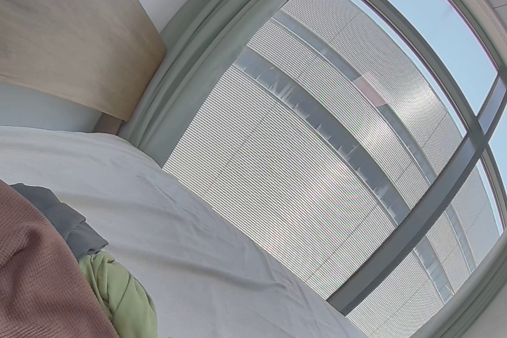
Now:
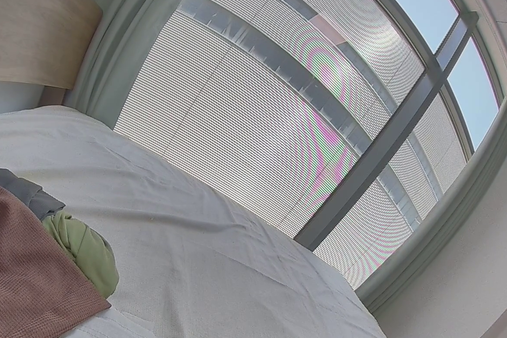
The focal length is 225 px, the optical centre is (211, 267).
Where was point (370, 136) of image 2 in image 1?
[407, 201]
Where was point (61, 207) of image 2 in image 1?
[104, 245]
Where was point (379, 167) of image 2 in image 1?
[416, 237]
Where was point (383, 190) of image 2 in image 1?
[418, 260]
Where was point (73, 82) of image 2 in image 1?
[130, 115]
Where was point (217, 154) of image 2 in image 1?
[261, 206]
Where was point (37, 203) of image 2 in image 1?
[76, 237]
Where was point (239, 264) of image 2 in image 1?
[280, 330]
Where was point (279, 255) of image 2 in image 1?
[316, 320]
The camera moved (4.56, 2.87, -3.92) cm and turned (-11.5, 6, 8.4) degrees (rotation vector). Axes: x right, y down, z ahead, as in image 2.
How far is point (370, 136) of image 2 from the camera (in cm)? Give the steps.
Match in image 1: (407, 201)
Lens distortion: too large to triangulate
Depth ~ 113.2 cm
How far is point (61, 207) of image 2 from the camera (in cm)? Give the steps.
Match in image 1: (104, 245)
Lens distortion: too large to triangulate
Depth ~ 26.5 cm
